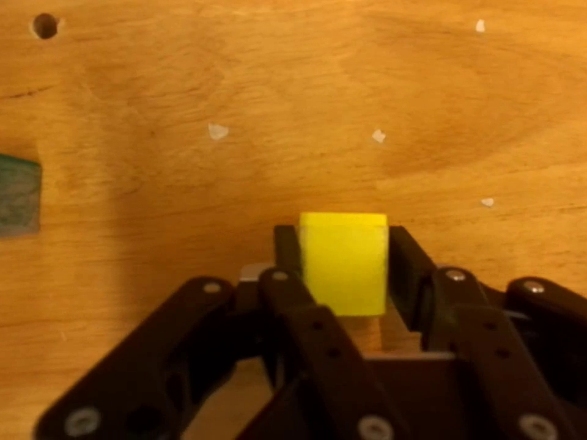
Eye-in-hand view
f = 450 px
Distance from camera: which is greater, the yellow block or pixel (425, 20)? pixel (425, 20)
